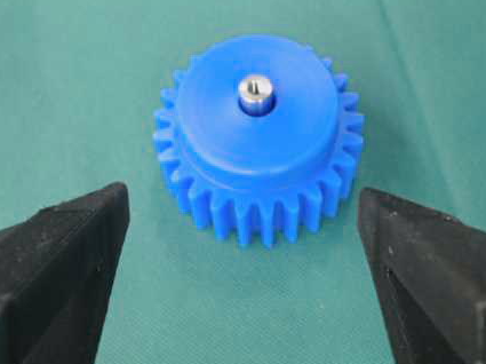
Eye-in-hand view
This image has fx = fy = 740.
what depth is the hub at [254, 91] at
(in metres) Roughly 0.266 m
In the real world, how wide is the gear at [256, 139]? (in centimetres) Roughly 7.8 cm
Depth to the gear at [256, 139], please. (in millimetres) Roughly 259 mm
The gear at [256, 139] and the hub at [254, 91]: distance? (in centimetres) Roughly 1.9 cm
